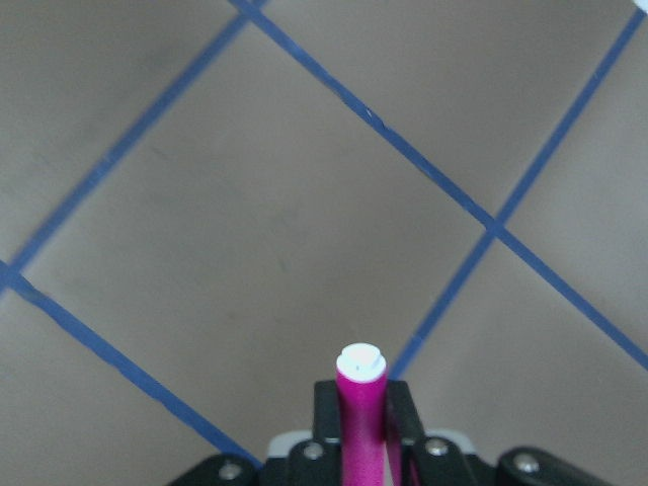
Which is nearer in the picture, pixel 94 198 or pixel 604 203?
pixel 94 198

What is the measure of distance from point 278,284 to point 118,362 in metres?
0.114

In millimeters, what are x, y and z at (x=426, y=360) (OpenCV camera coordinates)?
(72, 85, 339)

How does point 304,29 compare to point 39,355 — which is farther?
point 304,29

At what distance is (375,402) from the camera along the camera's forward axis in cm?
13.9

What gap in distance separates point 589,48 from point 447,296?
0.242 meters

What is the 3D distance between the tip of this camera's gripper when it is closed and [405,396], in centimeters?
2.9

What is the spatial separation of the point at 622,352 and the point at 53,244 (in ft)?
1.383

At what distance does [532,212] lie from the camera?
14.37 inches

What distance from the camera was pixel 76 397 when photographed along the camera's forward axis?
296 mm

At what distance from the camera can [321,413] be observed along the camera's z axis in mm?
130

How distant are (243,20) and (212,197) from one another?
131 mm

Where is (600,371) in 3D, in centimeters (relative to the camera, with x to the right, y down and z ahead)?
(21.2, 9.9, 36.3)

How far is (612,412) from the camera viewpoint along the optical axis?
36.1 cm

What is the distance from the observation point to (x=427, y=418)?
1.098ft

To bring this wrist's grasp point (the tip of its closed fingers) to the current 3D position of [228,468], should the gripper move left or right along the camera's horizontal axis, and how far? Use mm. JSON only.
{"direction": "left", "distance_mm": 34}

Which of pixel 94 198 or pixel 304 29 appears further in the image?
pixel 304 29

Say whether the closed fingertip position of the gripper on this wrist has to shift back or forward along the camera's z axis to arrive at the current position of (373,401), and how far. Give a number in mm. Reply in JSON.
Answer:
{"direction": "back", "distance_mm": 21}

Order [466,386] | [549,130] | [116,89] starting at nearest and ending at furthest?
[116,89] < [466,386] < [549,130]

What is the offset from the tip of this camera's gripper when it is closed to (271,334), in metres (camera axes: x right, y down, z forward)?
(-0.049, 0.005, 0.161)

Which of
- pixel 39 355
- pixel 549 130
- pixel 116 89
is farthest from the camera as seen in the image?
pixel 549 130

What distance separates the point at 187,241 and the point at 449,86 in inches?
8.94

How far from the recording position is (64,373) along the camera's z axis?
0.972ft

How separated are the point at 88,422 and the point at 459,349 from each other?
0.834 ft

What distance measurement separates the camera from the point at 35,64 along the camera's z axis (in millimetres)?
310

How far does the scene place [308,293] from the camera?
32.8 cm

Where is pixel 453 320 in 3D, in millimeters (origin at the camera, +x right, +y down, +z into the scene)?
(93, 57, 346)
